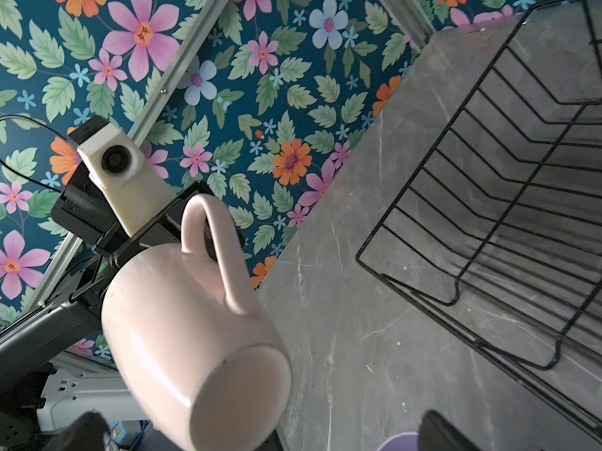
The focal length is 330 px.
Input: Where does the dish rack seen at (x=544, y=221) sit laterally compared with the fingertips in cm? Leave out the unit. Count right as positive.
Output: 32.2
Input: The glossy white ceramic mug seen at (x=194, y=342), left or right of the fingertips, and how much in cm? Leave out the unit. Positive means right.
Output: -2.5
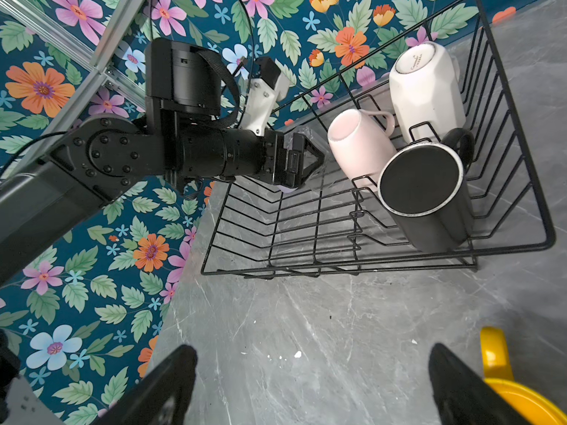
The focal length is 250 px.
Input: Where does the rack seen at (x=325, y=228) sit laterally compared with the fingertips in cm? Leave out the unit. Positive means right.
Output: 3.6
Input: The yellow mug seen at (x=532, y=405), left or right of the fingertips, and how much in cm? Leave out the unit. Positive means right.
Output: 14.9
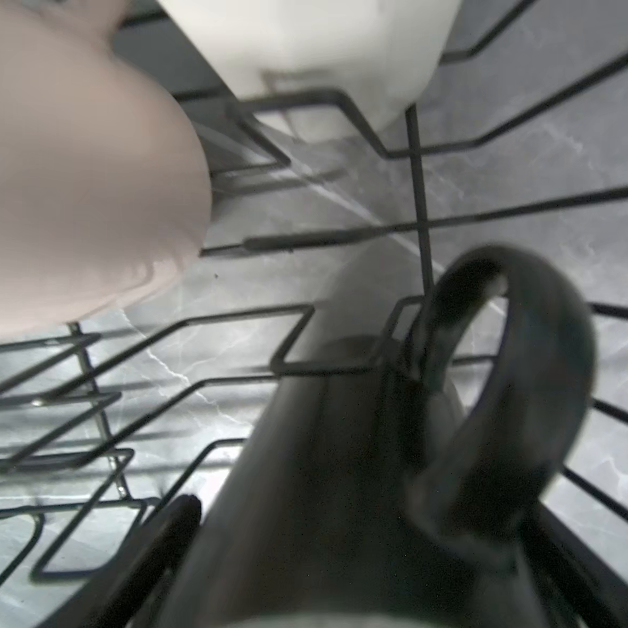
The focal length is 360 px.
Input: Where does the dish rack seen at (x=613, y=609) sit laterally compared with the fingertips in cm? Leave out the unit. Use signs: + is right.
Output: 4.5
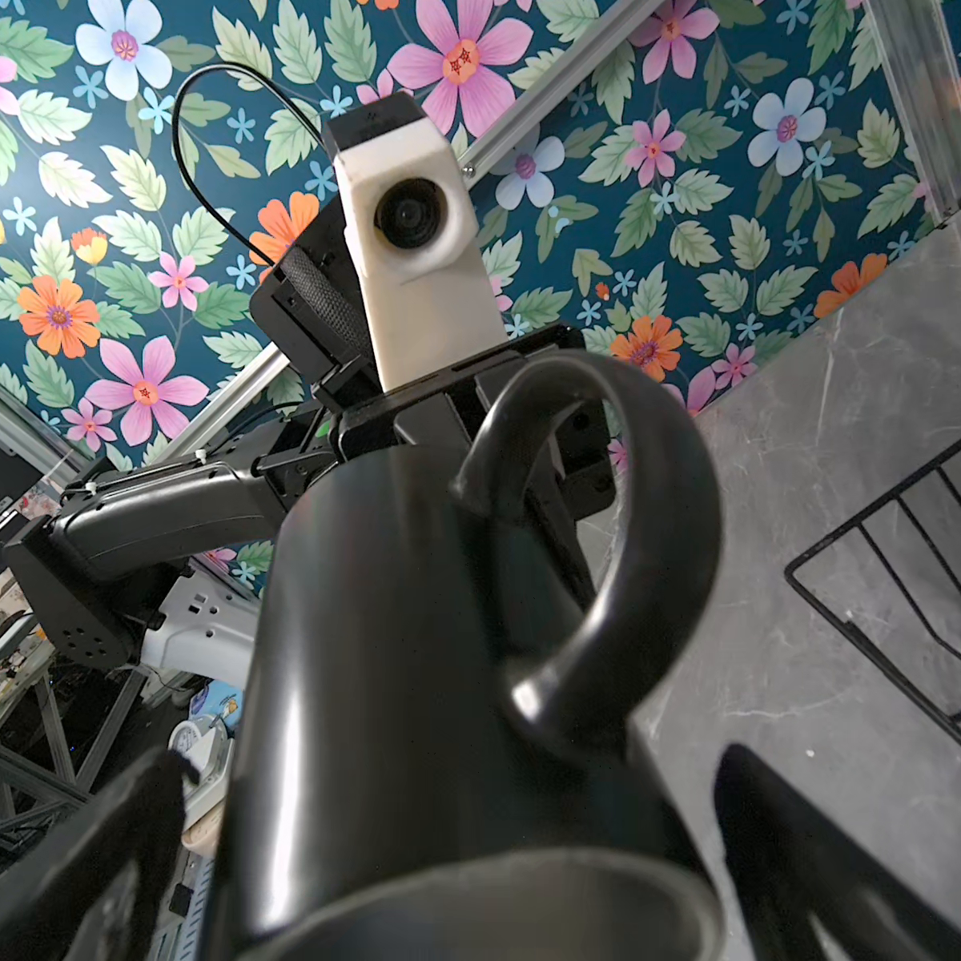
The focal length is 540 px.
Input: Where does the black mug seen at (x=447, y=818) sit laterally compared with the fingertips in cm? Leave out the unit. Count right as positive.
Output: 0.1
